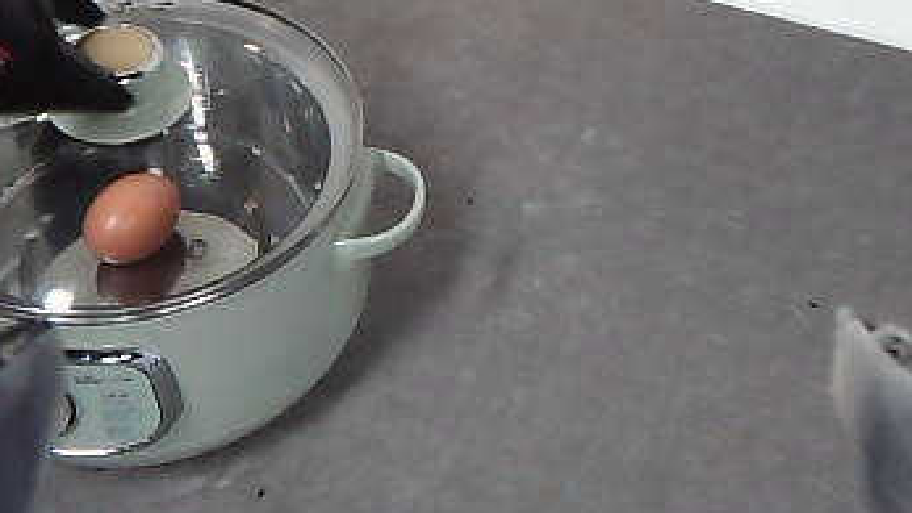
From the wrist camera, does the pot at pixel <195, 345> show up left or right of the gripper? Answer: Left
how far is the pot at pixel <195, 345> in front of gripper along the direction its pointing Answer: 350 mm
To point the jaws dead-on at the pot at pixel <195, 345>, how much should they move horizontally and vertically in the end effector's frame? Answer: Left: 126 mm, down: 218 mm
